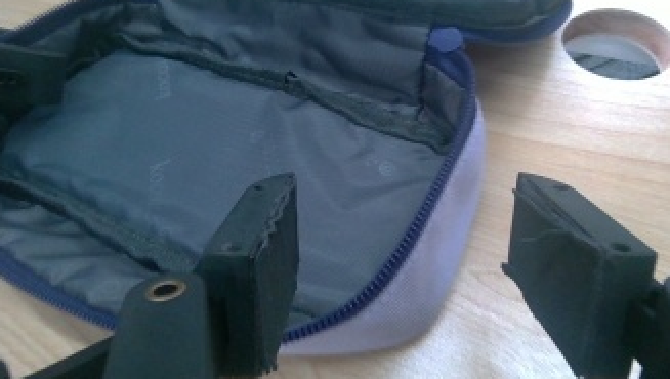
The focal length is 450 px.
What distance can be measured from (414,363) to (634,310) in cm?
8.8

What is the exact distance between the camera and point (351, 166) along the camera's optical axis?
0.596ft

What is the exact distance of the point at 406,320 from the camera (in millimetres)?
136

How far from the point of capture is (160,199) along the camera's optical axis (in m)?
0.19

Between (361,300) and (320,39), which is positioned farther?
(320,39)

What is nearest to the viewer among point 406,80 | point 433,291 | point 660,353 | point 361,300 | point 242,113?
point 660,353

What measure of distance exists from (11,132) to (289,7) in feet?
0.46

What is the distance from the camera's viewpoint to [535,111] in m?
0.19

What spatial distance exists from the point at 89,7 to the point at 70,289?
0.481 feet

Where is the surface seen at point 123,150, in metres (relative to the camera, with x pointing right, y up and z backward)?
(-0.094, 0.018, -0.205)

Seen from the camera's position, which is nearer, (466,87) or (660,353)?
(660,353)

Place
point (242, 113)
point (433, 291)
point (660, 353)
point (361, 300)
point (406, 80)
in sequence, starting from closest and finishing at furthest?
point (660, 353) → point (361, 300) → point (433, 291) → point (406, 80) → point (242, 113)

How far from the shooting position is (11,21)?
294 mm

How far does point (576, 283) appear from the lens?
0.07 metres

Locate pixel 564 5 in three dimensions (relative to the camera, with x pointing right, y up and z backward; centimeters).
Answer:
(9.5, 7.7, -17.6)

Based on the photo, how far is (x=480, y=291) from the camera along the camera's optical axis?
152 millimetres

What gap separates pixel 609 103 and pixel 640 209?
0.174 feet

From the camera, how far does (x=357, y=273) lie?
0.15 m

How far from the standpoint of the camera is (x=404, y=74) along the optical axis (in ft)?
0.59

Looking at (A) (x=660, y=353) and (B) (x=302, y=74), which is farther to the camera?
(B) (x=302, y=74)

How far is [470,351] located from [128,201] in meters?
0.14

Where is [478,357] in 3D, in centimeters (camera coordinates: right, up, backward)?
(4.6, -5.4, -14.1)

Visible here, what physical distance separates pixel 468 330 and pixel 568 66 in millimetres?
134
